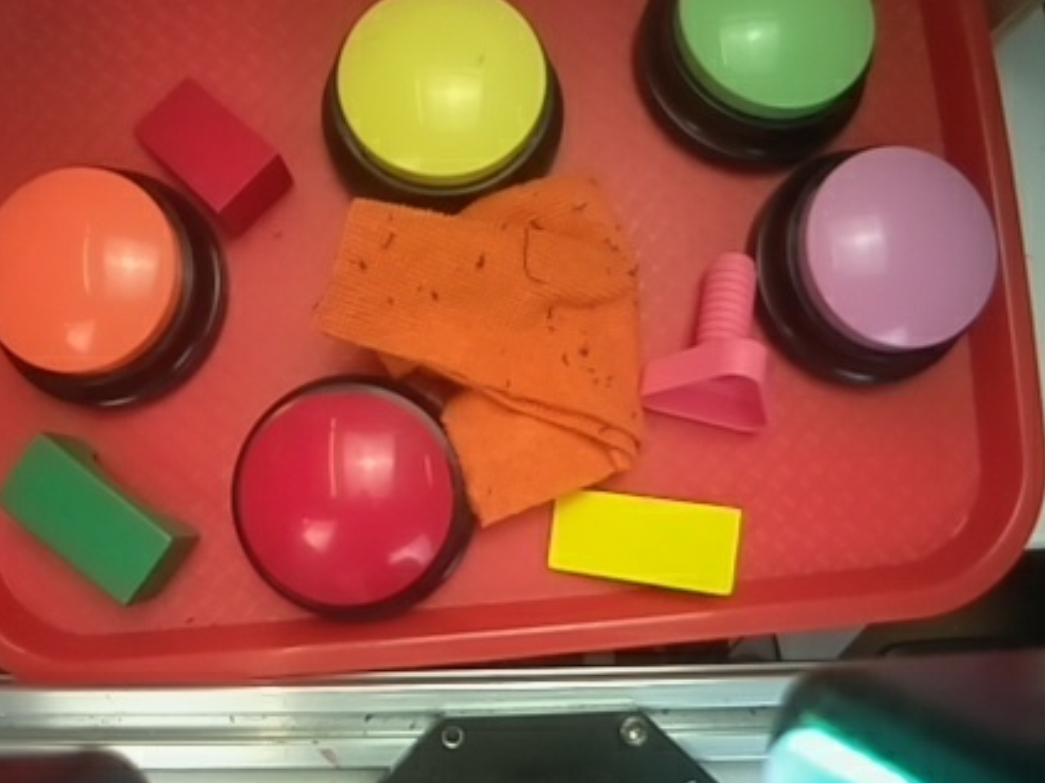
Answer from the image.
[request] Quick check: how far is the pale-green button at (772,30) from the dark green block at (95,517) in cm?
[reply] 28.3cm
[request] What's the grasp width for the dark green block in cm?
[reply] 3.1cm
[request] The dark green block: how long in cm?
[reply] 6.2cm
